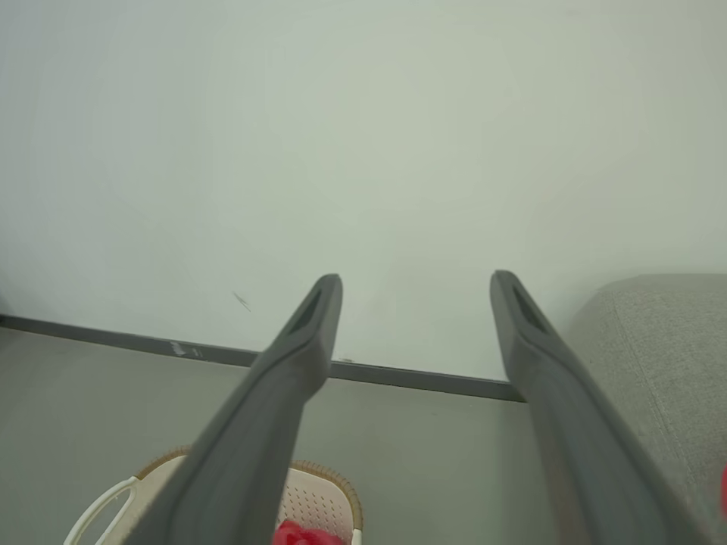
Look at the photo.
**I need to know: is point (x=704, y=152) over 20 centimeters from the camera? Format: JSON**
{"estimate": true}

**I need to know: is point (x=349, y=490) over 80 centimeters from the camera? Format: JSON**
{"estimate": false}

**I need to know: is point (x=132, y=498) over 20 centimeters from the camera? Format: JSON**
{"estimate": true}

